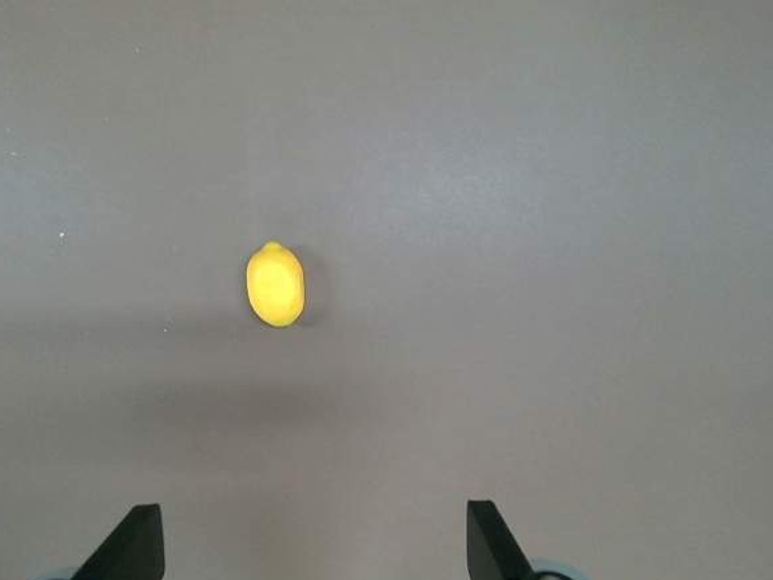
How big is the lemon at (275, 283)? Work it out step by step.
Actual size ≈ 8.9 cm
Endpoints: (275, 242), (275, 326)
Size in pixels = 326 - 242 = 84 px
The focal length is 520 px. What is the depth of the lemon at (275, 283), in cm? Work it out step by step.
Distance from the camera = focal length · actual size / size in pixels = 520 · 8.9 / 84 = 55.1 cm
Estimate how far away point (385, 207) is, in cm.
57.4
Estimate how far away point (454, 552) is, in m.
0.637
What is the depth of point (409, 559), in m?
0.640
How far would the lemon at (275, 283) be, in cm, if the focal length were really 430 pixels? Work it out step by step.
Distance from the camera = focal length · actual size / size in pixels = 430 · 8.9 / 84 = 45.6 cm
